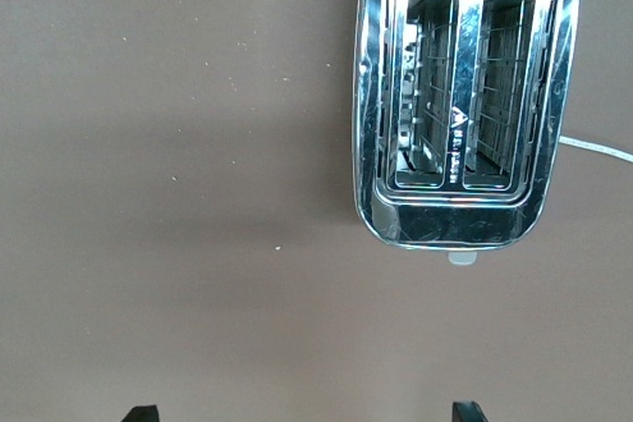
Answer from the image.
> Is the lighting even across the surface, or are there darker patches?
There are soft darker patches.
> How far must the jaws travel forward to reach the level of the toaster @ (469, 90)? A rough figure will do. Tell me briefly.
Approximately 0.21 m.
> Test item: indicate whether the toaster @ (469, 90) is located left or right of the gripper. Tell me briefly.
Hmm, right.
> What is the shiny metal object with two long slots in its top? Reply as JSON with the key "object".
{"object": "toaster"}
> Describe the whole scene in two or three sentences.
A shiny metal toaster with two long slots is seen from above on a plain brownish-grey surface, partly cut off by the top edge of the photo. A white cord runs off to the right, and small pale crumbs or specks are scattered on the surface to the left. Two dark tips, likely the gripper's, show at the bottom edge.
